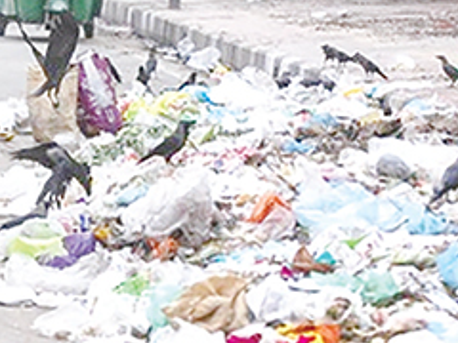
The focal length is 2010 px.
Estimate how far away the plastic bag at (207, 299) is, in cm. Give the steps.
Edge pixels: (165, 310), (249, 310)
Real size ≈ 35.3 cm
Size in pixels = 249 − 165 = 84 px
Depth = focal length × real size / size in pixels = 2010 × 35.3 / 84 = 844.7 cm
